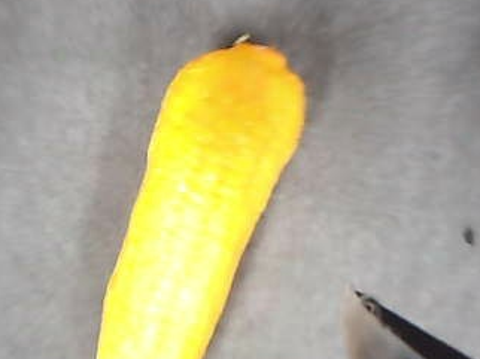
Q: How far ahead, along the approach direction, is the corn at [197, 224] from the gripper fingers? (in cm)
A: Estimated 8.7 cm.
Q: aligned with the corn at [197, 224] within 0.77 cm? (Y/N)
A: N
